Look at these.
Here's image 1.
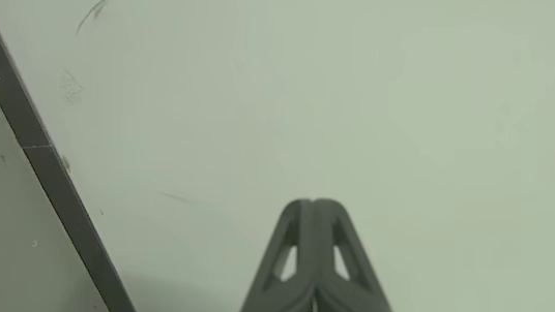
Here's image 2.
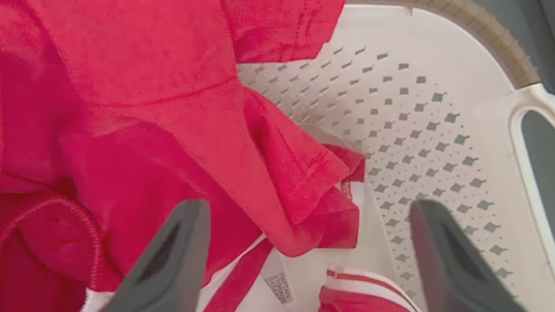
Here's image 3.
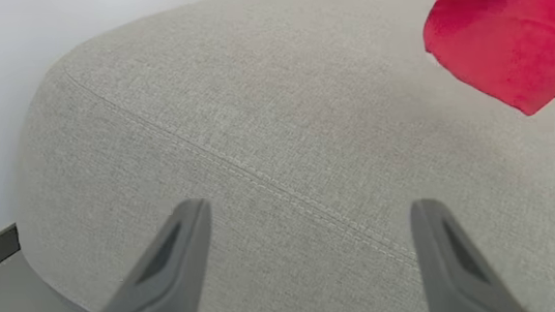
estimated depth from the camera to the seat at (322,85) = 44.1 centimeters
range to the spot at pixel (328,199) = 36.1 centimeters
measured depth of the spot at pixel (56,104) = 43.0 centimeters
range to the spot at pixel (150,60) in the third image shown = 43.7 centimeters
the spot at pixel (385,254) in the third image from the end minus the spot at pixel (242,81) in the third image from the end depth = 10.3 centimeters
